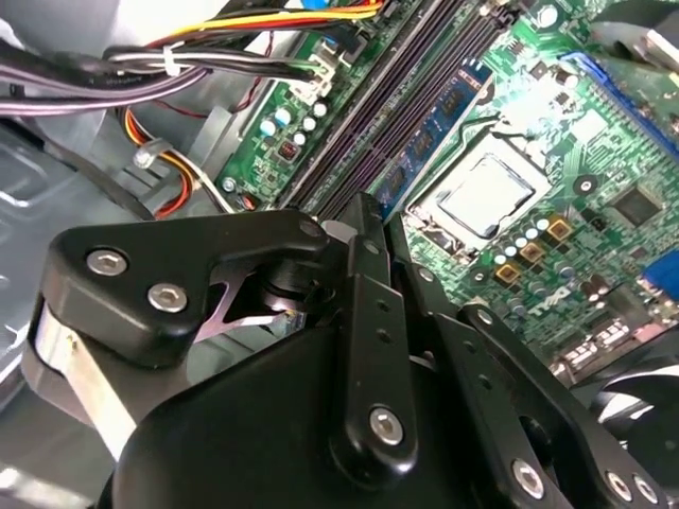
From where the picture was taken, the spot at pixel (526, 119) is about 8.0 inches away.
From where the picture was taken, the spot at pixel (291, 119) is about 8.1 inches away.
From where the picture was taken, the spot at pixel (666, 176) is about 8.3 inches away.
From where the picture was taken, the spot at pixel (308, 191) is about 8.9 inches away.
